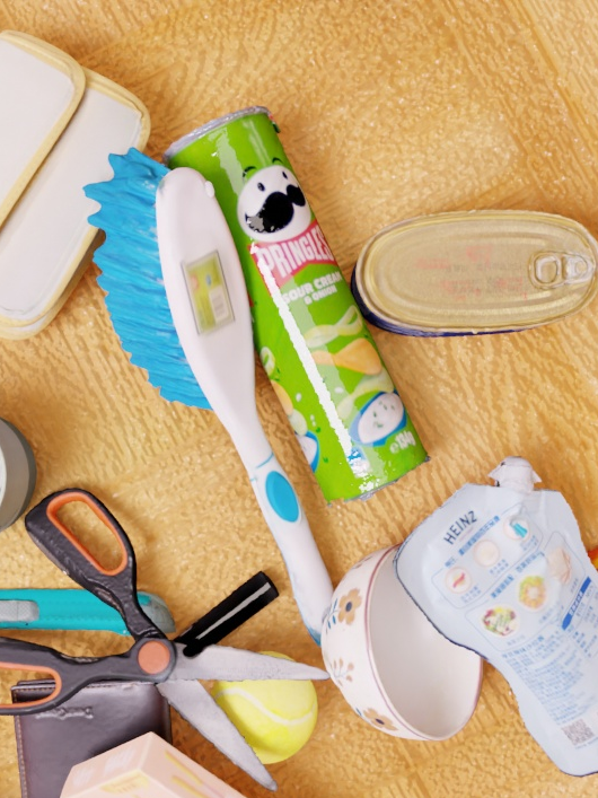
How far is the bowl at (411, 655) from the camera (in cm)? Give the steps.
Edges: (340, 581), (455, 735)
Physical size across the view: about 11.4 cm
Size in the image = sqrt((455 - 340)^2 + (735 - 581)^2) = 192 px
Focal length: about 1040 px
Depth = focal length * physical size / size in the image = 1040 * 11.4 / 192 = 61.8 cm
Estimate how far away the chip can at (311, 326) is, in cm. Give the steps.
Edges: (210, 122), (382, 488)
Physical size across the view: about 24.4 cm
Size in the image = sqrt((382 - 210)^2 + (488 - 122)^2) = 404 px
Depth = focal length * physical size / size in the image = 1040 * 24.4 / 404 = 62.8 cm
